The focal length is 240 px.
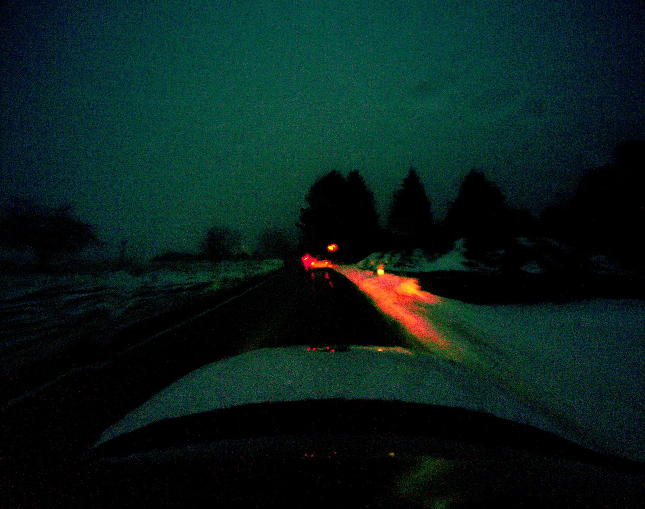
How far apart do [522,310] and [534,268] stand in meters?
5.46

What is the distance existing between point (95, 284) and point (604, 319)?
19.8 meters

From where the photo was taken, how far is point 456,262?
39.4 ft

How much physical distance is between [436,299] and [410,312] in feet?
7.19

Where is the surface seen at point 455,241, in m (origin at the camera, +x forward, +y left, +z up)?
(13.37, -7.11, 0.60)

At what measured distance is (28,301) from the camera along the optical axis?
857 cm

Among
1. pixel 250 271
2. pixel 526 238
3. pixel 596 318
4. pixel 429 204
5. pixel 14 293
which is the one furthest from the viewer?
pixel 429 204

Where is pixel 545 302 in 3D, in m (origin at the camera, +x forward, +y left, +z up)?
(7.74, -7.01, -1.58)

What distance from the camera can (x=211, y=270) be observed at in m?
9.64

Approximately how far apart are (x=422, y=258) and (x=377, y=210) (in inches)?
615

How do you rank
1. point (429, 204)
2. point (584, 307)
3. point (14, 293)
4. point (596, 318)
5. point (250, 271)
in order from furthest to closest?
point (429, 204) → point (250, 271) → point (14, 293) → point (584, 307) → point (596, 318)

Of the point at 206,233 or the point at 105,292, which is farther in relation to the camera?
the point at 105,292

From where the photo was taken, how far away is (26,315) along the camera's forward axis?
6.41 m

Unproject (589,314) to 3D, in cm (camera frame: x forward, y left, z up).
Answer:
(672, -732, -168)

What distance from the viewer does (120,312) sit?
6.68 m

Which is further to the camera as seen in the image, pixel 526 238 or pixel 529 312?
pixel 526 238

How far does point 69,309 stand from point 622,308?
54.7 ft

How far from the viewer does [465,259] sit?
1196 cm

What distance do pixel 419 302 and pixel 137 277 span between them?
1828cm

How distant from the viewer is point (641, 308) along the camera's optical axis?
729 cm

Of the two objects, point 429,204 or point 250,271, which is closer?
point 250,271

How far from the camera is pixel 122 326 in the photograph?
502cm

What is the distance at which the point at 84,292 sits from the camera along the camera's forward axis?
1005cm
